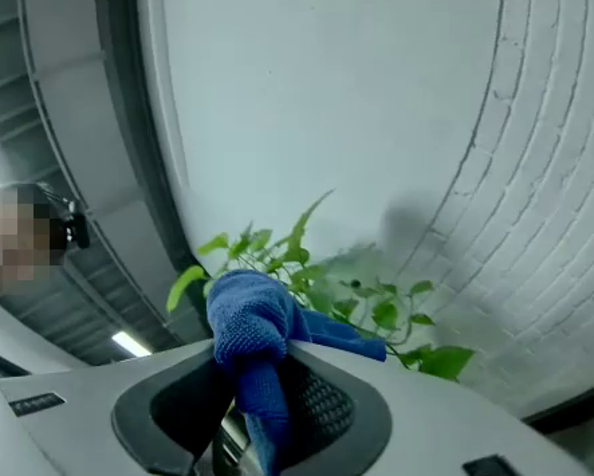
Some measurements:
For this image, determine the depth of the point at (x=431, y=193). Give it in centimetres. 53.2 centimetres from the camera.
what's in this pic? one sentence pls A wrist or gripper camera view of a bunched-up blue cloth at dark gripper fingers, with a green leafy plant and a white wall behind it.
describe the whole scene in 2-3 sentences A blue cloth is bunched up at the dark fingers of a gripper, which has a pale body. Behind it are a leafy green plant and a white wall, part of it brick. On the left there's a dark ribbed ceiling with a lit strip light, and a person with a blurred face and something black on their head at the edge.
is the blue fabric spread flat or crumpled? crumpled, bunched up
